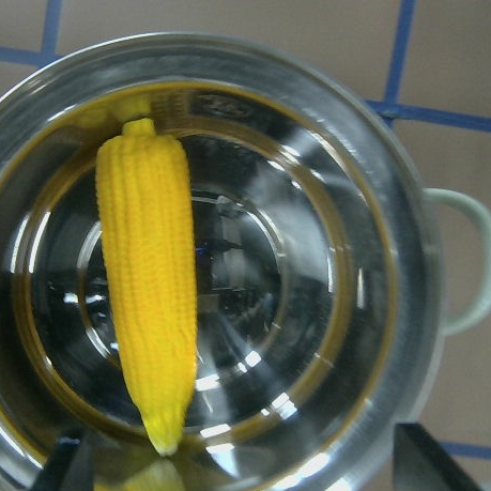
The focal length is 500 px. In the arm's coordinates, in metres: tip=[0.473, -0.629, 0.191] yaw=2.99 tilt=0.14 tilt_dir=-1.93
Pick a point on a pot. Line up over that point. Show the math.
Pot: pixel (324, 323)
Where the gripper would land: (217, 356)
Error right in the image ≈ 0.062 m
Error up in the image ≈ 0.022 m
Image right, in the arm's axes = (cos(yaw), sin(yaw)) = (cos(2.99), sin(2.99)) = (-0.989, 0.151)
Image up, in the arm's axes = (-sin(yaw), cos(yaw)) = (-0.151, -0.989)
Move = error right * image right + error up * image up = 0.062 * (-0.989, 0.151) + 0.022 * (-0.151, -0.989) = (-0.065, -0.012) m
Target = tip + move = (0.473, -0.629) + (-0.065, -0.012) = (0.408, -0.641) m
Length of the move = sqrt((-0.065)^2 + (-0.012)^2) = 0.066 m
Lined up before the move (within 0.02 m)? 0.066 >= 0.02, so no
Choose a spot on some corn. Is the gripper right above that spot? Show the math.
Corn: pixel (141, 165)
Where the gripper would land: (217, 356)
Error right in the image ≈ -0.038 m
Error up in the image ≈ 0.109 m
Image right, in the arm's axes = (cos(yaw), sin(yaw)) = (cos(2.99), sin(2.99)) = (-0.989, 0.151)
Image up, in the arm's axes = (-sin(yaw), cos(yaw)) = (-0.151, -0.989)
Move = error right * image right + error up * image up = -0.038 * (-0.989, 0.151) + 0.109 * (-0.151, -0.989) = (0.021, -0.114) m
Target = tip + move = (0.473, -0.629) + (0.021, -0.114) = (0.494, -0.743) m
Length of the move = sqrt(0.021^2 + (-0.114)^2) = 0.116 m
Lined up (within 0.02 m)? 0.116 >= 0.02, so no
